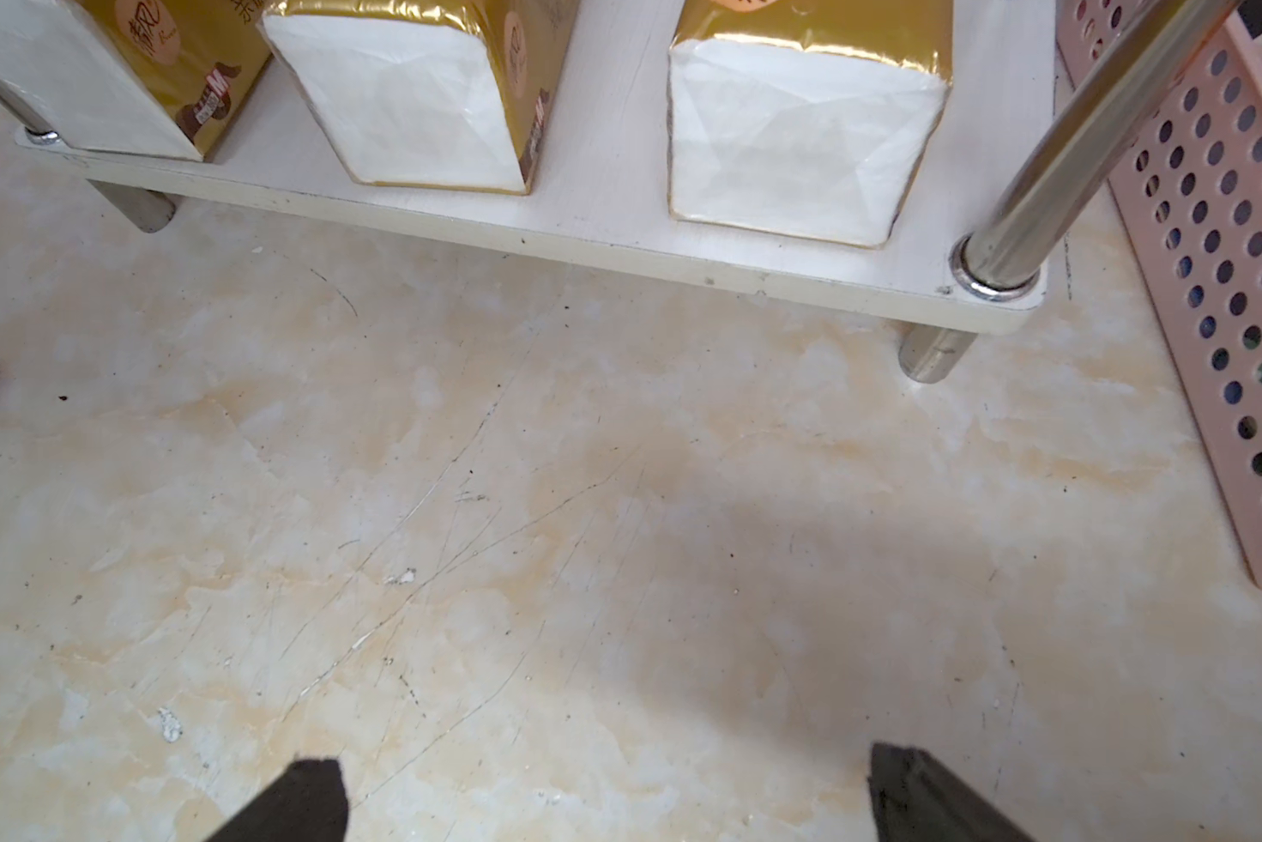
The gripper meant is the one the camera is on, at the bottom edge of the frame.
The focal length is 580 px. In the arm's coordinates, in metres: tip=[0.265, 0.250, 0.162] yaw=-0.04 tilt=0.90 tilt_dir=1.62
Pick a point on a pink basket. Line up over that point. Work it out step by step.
Pink basket: at (1252, 311)
Where the gripper would land: (647, 778)
Error right in the image ~ 0.245 m
Error up in the image ~ 0.157 m
Image right, in the arm's axes = (cos(yaw), sin(yaw)) = (cos(-0.04), sin(-0.04)) = (0.999, -0.040)
Image up, in the arm's axes = (-sin(yaw), cos(yaw)) = (0.040, 0.999)
Move = error right * image right + error up * image up = 0.245 * (0.999, -0.040) + 0.157 * (0.040, 0.999) = (0.251, 0.147) m
Target = tip + move = (0.265, 0.250) + (0.251, 0.147) = (0.516, 0.397) m
Distance to move = sqrt(0.251**2 + 0.147**2) = 0.291 m
Already lined up (within 0.02 m)? 0.291 >= 0.02, so no
